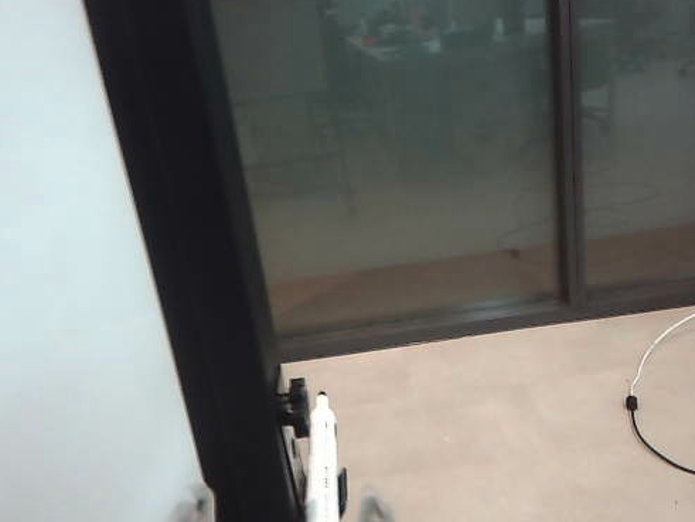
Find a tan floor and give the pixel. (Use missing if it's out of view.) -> (x=523, y=460)
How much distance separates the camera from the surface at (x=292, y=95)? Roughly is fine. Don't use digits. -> one hundred eighty-eight centimetres
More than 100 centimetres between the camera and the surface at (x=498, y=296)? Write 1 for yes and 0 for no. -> 1
